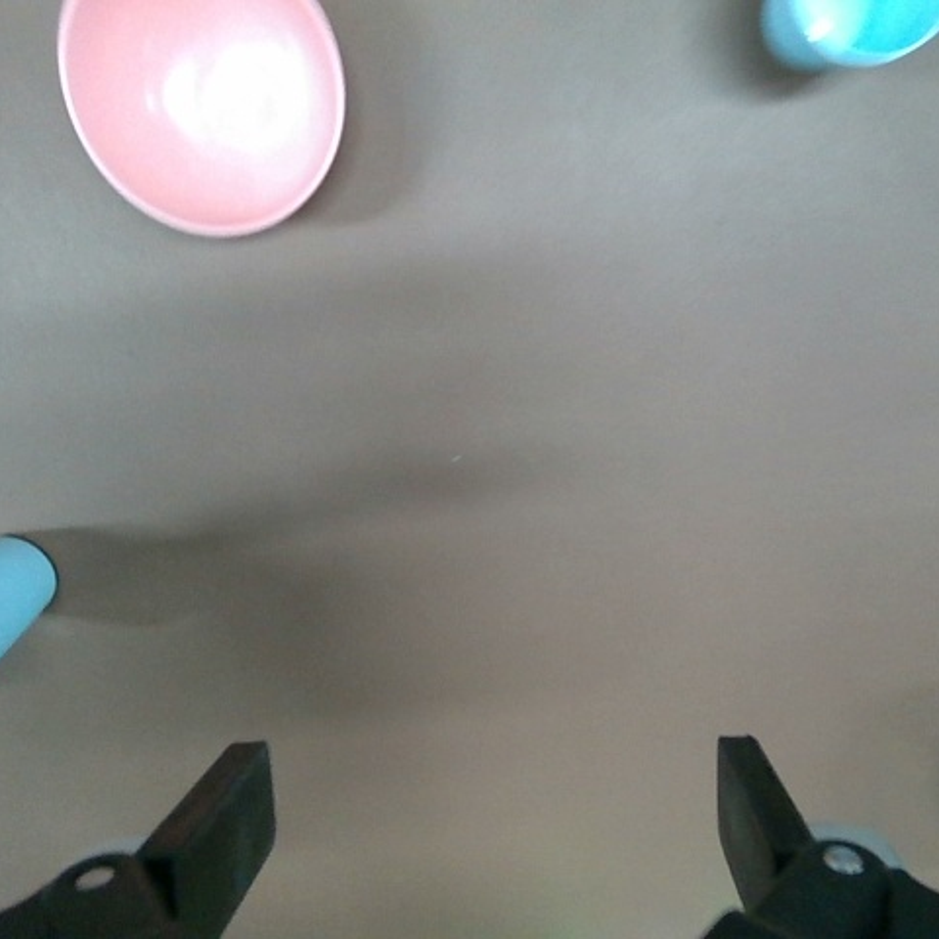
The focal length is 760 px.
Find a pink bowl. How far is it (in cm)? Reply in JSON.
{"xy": [202, 102], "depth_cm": 39.7}
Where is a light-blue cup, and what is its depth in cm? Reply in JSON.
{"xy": [810, 34], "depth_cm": 35.5}
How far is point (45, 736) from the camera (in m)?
0.543
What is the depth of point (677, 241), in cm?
43.5
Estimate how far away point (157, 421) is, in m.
0.468
